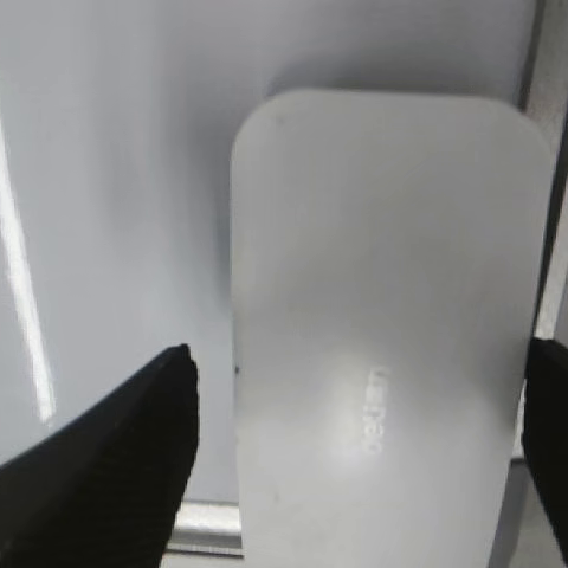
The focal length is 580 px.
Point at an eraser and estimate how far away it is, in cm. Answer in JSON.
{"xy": [386, 295], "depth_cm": 11.6}
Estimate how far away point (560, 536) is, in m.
0.10
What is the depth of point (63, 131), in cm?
14.4
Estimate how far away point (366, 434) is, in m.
0.13
